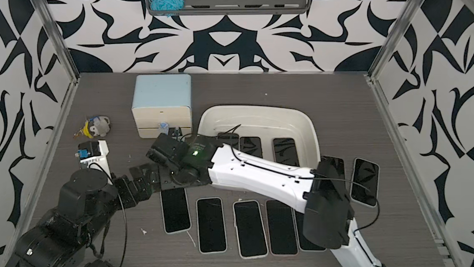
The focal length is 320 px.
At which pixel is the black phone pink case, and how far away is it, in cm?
(210, 210), 88.5 cm
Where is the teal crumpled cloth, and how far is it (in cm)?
(167, 2), 92.2 cm
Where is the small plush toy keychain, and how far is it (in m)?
(97, 127), 1.014 m
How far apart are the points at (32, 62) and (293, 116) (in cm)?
84.8
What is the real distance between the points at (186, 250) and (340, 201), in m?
0.46
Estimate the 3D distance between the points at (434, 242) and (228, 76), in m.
0.82
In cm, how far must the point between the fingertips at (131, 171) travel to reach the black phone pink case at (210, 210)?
29.5
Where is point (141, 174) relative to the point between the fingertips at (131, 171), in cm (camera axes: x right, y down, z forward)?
4.2, -1.4, -9.3
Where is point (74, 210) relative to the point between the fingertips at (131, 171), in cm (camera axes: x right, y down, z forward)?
-2.8, 0.9, -23.2
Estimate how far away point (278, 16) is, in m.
1.08
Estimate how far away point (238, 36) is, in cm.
114.0
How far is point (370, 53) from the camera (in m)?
1.19
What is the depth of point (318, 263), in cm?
80.7
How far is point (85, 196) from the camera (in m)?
0.47
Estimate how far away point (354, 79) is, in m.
1.24
